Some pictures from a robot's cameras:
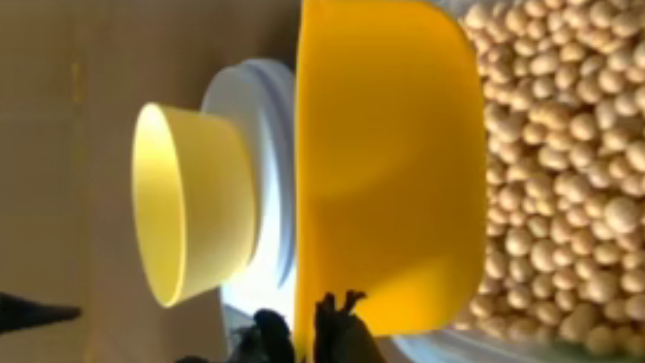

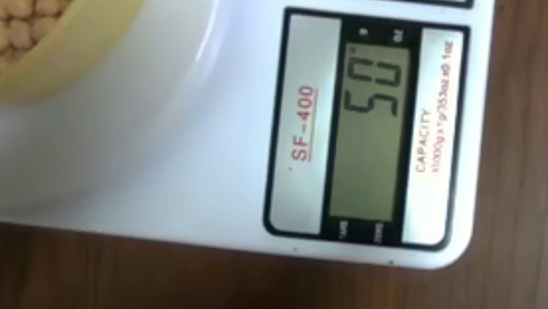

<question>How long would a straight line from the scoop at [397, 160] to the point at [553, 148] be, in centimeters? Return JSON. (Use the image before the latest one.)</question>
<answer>{"answer_cm": 9.8}</answer>
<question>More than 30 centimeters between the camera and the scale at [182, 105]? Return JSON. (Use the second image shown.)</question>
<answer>{"answer": false}</answer>
